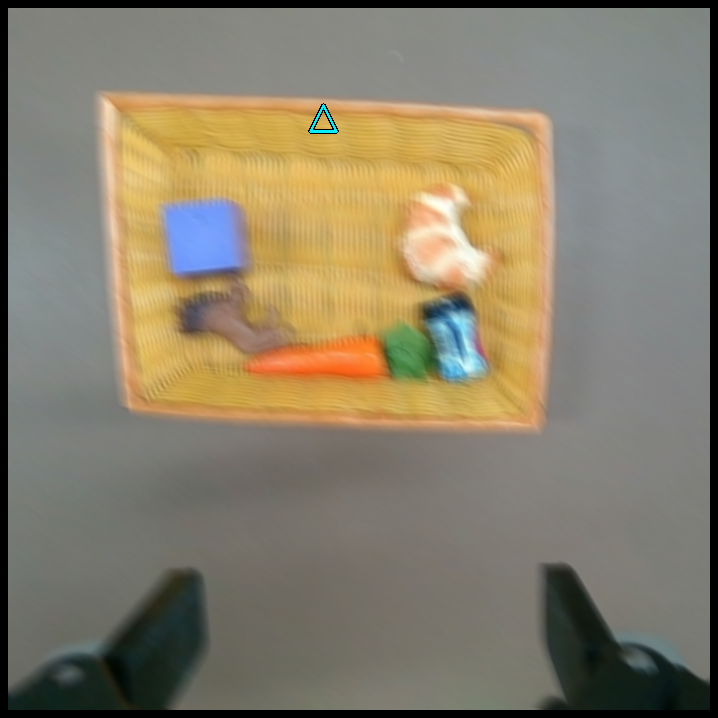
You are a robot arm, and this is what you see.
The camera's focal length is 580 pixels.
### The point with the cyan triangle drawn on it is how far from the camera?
50.4 cm.

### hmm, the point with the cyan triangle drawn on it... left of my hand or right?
Left.

